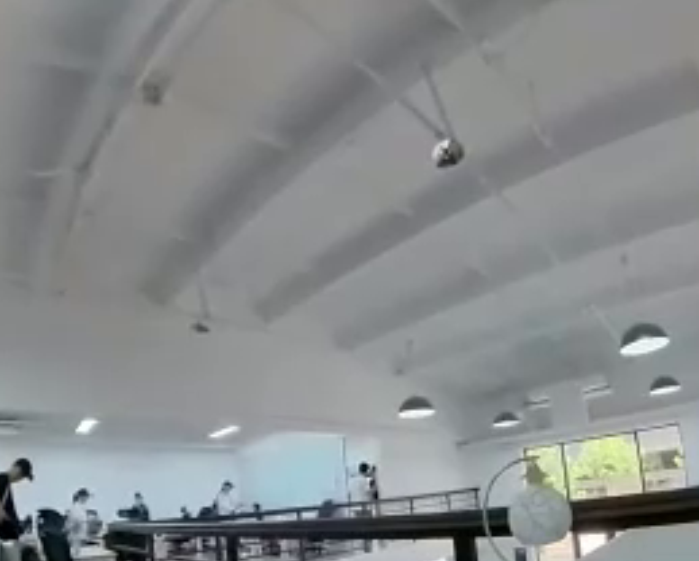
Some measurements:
> Can you tell me which is farther away, the spot at pixel (152, 179) or the spot at pixel (443, 529)?
A) the spot at pixel (443, 529) B) the spot at pixel (152, 179)
B) the spot at pixel (152, 179)
> Say how far the spot at pixel (298, 343) is from the spot at pixel (627, 82).
A) 1154 cm B) 556 cm
B) 556 cm
> is the spot at pixel (244, 133) further away than 780 cm from cam
A) Yes B) No
B) No
> Quick one: how much further out is the spot at pixel (416, 163) than the spot at pixel (627, 82)?
A) 197 cm B) 48 cm C) 98 cm D) 24 cm
C) 98 cm
> Hey, which is nearer the camera, the spot at pixel (295, 222) or the spot at pixel (298, 343)?
A) the spot at pixel (298, 343) B) the spot at pixel (295, 222)
B) the spot at pixel (295, 222)
